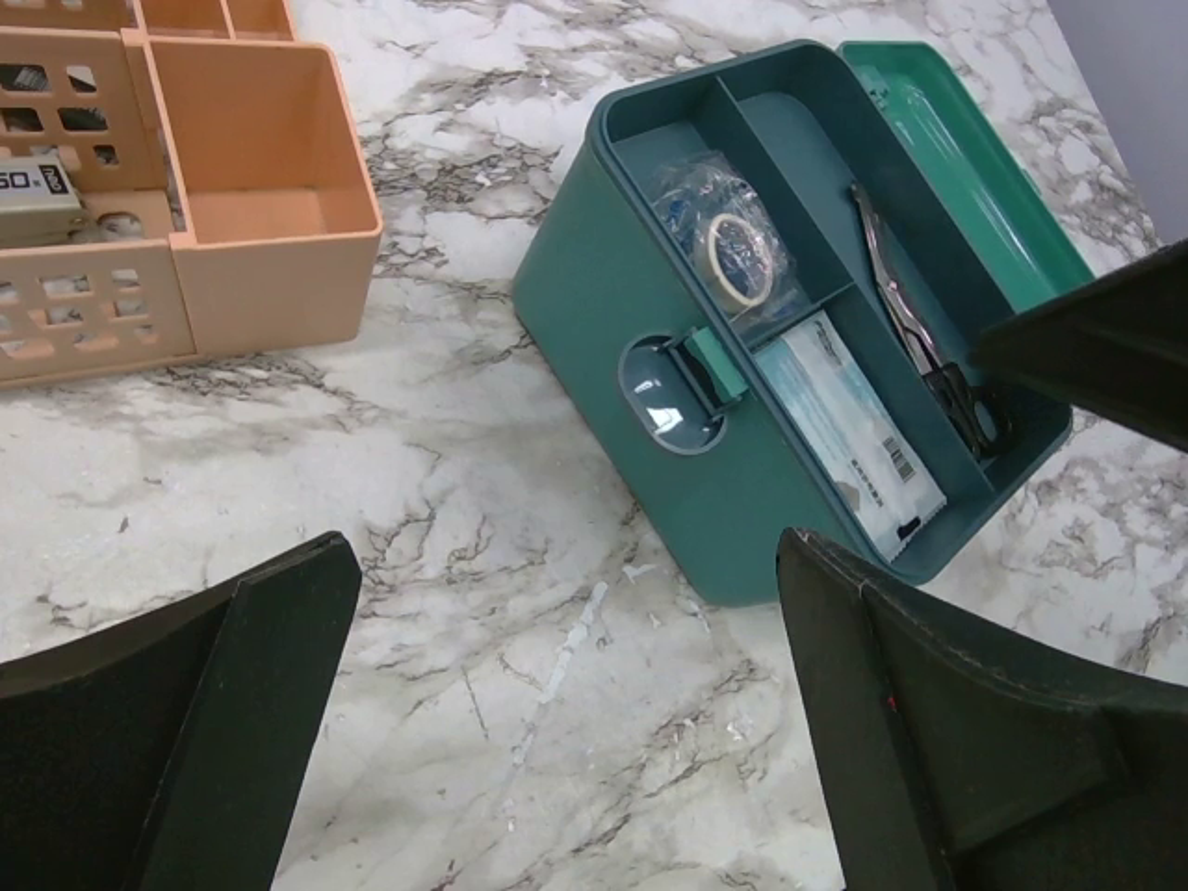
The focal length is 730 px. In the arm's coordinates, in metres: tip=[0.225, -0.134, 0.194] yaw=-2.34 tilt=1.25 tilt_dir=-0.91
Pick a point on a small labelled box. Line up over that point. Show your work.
Small labelled box: at (38, 186)
Spot straight below the gripper: (417, 635)
Gap right in the image ≈ -0.157 m
Gap up in the image ≈ 0.151 m
Image right, in the arm's axes = (cos(yaw), sin(yaw)) = (cos(-2.34), sin(-2.34)) = (-0.696, -0.718)
Image up, in the arm's axes = (-sin(yaw), cos(yaw)) = (0.718, -0.696)
Move = gap right * image right + gap up * image up = -0.157 * (-0.696, -0.718) + 0.151 * (0.718, -0.696) = (0.218, 0.008) m
Target = tip + move = (0.225, -0.134) + (0.218, 0.008) = (0.443, -0.126) m
Length of the move = sqrt(0.218^2 + 0.008^2) = 0.218 m
Lined up already (within 0.02 m)? 0.218 >= 0.02, so no
